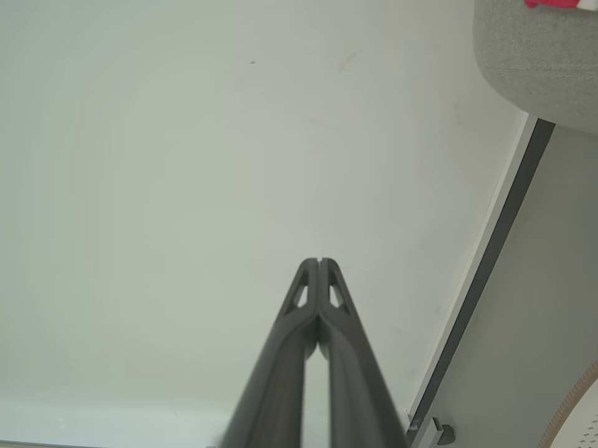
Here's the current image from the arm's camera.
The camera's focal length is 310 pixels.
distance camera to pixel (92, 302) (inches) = 31
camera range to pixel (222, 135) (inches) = 24
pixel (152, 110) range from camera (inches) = 23
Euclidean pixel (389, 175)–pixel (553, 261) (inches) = 14
